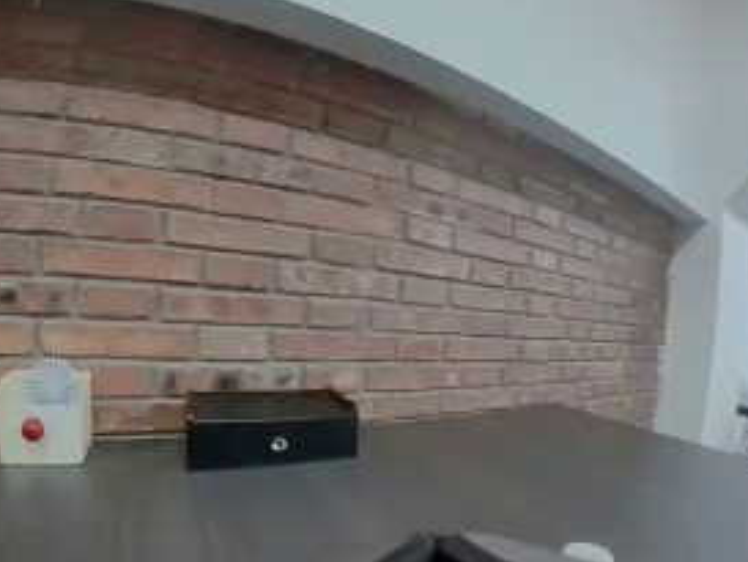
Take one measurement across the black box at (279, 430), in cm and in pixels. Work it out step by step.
Real span ≈ 24.2 cm
Opposite edges: (187, 430), (357, 430)
Apparent span = 357 − 187 = 170 px
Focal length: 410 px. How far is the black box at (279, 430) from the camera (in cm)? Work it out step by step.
Distance = focal length × real span / apparent span = 410 × 24.2 / 170 = 58.4 cm
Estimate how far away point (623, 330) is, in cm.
132.5
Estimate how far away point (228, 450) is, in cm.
51.6
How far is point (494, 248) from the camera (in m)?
0.95
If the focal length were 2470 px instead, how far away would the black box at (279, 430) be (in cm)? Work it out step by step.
Distance = focal length × real span / apparent span = 2470 × 24.2 / 170 = 351.6 cm
